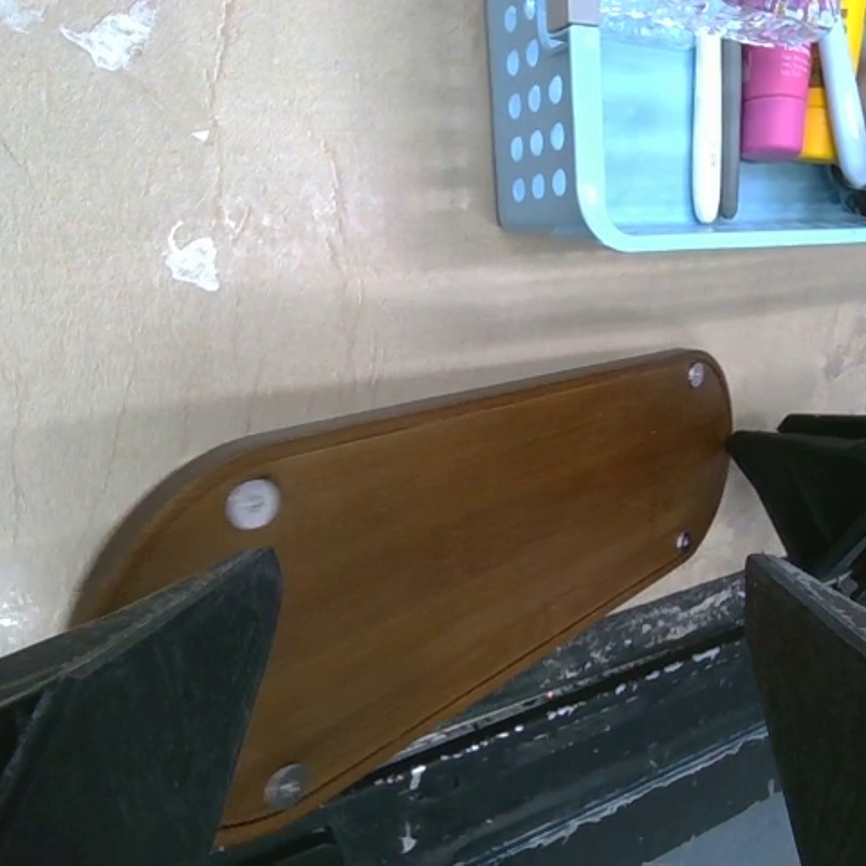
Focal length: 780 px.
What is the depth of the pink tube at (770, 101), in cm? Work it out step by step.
True size ≈ 2.8 cm
Opposite edges: (741, 100), (806, 104)
Size in the image = √((806 − 741)² + (104 − 100)²) = 65 px
Distance = focal length × true size / size in the image = 780 × 2.8 / 65 = 33.6 cm
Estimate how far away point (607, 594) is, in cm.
36.0
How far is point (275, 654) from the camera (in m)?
0.267
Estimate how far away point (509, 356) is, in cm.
32.9
